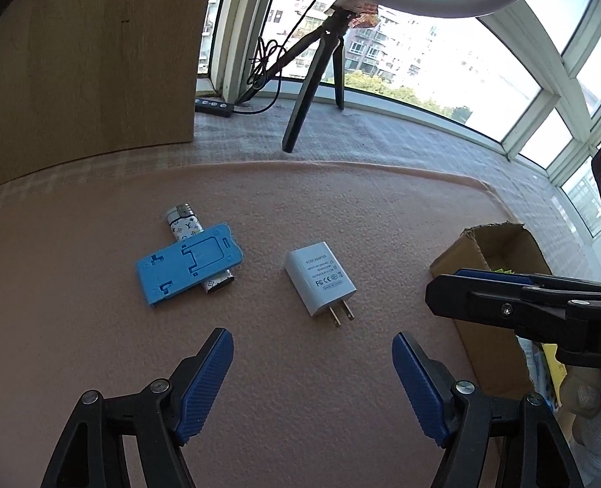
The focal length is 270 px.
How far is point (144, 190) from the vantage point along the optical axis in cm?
21.9

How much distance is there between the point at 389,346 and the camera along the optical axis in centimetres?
19.2

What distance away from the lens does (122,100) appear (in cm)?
20.5

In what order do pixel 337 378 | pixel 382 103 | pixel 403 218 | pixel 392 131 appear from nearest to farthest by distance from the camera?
pixel 337 378 → pixel 403 218 → pixel 392 131 → pixel 382 103

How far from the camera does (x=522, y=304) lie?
7.2 centimetres

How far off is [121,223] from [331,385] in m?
0.215

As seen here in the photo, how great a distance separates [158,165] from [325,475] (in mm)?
313

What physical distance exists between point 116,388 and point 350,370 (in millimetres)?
166

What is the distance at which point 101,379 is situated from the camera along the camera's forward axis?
0.402 ft

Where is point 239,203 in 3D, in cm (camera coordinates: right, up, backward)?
(-5.6, 3.8, -23.8)

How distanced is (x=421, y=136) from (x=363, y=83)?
6.34 inches

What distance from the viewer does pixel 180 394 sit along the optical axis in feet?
0.215

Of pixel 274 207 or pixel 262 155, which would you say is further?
pixel 262 155

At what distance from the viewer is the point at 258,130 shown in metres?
0.322

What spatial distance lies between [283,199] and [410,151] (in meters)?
0.283

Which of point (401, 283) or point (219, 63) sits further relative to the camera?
point (219, 63)

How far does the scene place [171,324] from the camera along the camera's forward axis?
161mm

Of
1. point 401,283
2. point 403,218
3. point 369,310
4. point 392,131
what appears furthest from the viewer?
point 392,131

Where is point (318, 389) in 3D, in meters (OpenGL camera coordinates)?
(0.011, -0.099, -0.161)

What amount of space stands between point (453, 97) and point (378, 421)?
0.708 metres

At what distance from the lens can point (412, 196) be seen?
320 millimetres

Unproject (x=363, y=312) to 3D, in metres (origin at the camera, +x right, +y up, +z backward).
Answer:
(0.051, -0.055, -0.205)

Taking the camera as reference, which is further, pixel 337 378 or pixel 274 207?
pixel 274 207
